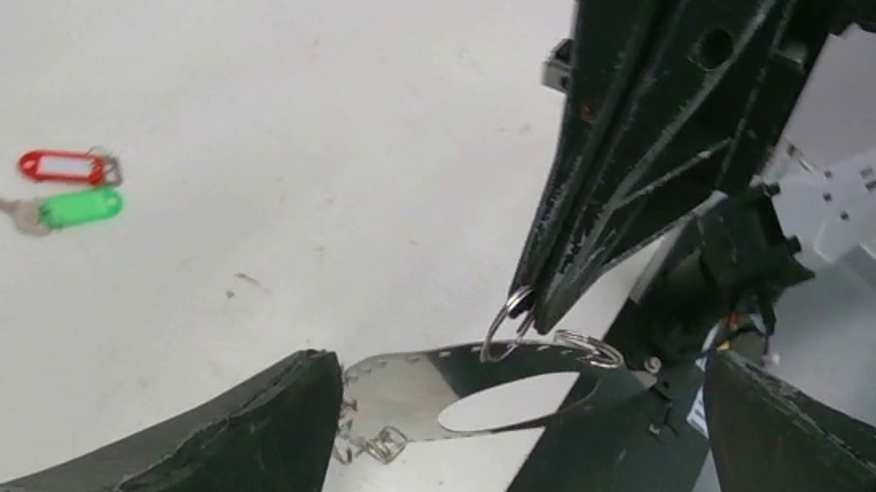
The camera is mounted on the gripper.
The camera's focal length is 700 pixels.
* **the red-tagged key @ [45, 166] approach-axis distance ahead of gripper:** 10.3 inches
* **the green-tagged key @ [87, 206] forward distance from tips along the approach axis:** 9.5 inches
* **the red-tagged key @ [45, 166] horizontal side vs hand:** Left
